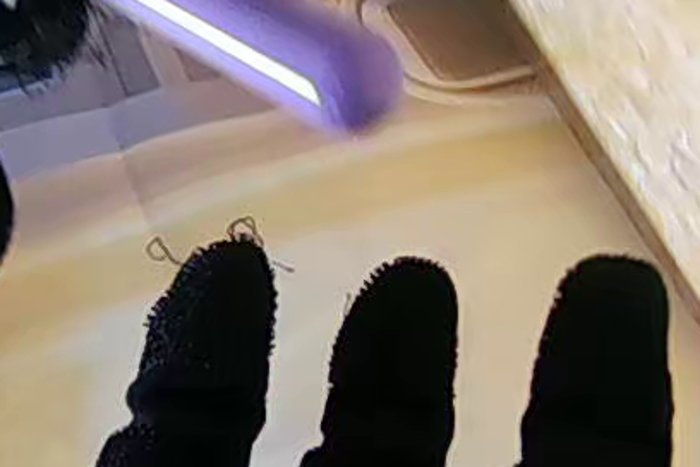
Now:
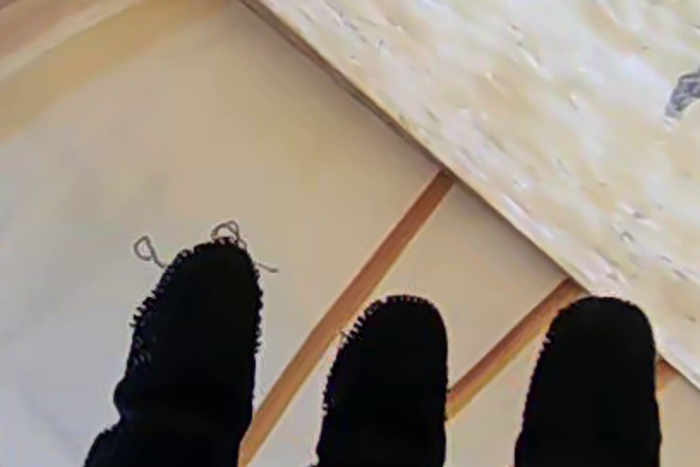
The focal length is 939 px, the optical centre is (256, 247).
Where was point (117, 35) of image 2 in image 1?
[455, 159]
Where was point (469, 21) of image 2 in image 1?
out of view
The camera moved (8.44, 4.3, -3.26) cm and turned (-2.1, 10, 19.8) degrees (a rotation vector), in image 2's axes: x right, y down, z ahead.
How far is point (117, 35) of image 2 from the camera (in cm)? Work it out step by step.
Match in image 1: (455, 159)
Lens distortion: small
Without the rotation = (455, 159) rotated by (2.1, -10, -19.8) degrees = (245, 93)
Disparity in x = 245 - 117 = 128 px
Pixels from centre = 245 - 256 = -11 px
Depth = (focal length × move right - pixels from centre × move ahead) / disparity = (939 × 8.44 - (-11) × (-3.26)) / 128 = (7925.16 - 35.86) / 128 = 7889.3 / 128 = 61.6 cm
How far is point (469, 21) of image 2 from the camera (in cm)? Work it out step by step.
Match in image 1: out of view, so can't triangulate
Depth by eye ≈ 34.8 cm
